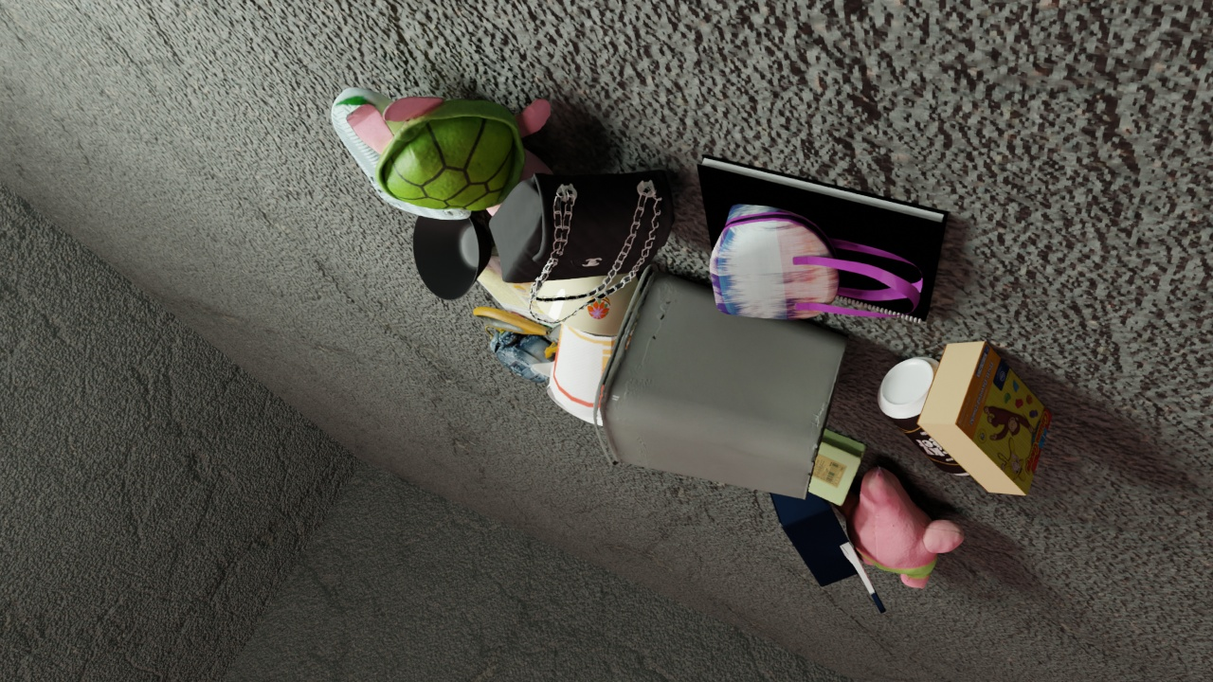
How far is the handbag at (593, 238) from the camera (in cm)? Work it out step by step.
Endpoints: (491, 228), (672, 228)
Physical size ≈ 16.5 cm
Apparent size = 672 - 491 = 181 px
Focal length ≈ 870 px
Distance = focal length × physical size / apparent size = 870 × 16.5 / 181 = 79.3 cm
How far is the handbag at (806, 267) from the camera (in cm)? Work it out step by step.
Endpoints: (709, 257), (923, 284)
Physical size ≈ 18.4 cm
Apparent size = √((923 - 709)² + (284 - 257)²) = 216 px
Distance = focal length × physical size / apparent size = 870 × 18.4 / 216 = 74.1 cm
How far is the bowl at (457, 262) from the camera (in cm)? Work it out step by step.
Endpoints: (452, 220), (452, 300)
Physical size ≈ 9.8 cm
Apparent size = 300 - 220 = 80 px
Distance = focal length × physical size / apparent size = 870 × 9.8 / 80 = 106.6 cm
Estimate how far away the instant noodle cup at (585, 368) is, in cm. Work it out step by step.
Endpoints: (588, 333), (569, 414)
Physical size ≈ 10.1 cm
Apparent size = √((588 - 569)² + (414 - 333)²) = 83 px
Distance = focal length × physical size / apparent size = 870 × 10.1 / 83 = 105.9 cm
